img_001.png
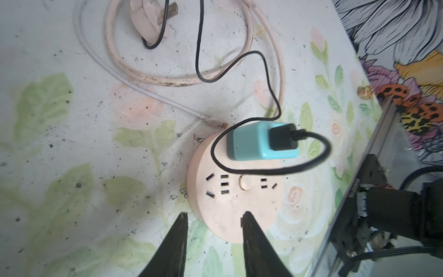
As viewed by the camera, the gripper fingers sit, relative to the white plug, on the right.
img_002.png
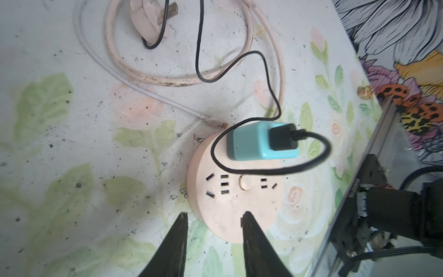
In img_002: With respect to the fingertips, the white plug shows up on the left side of the frame.
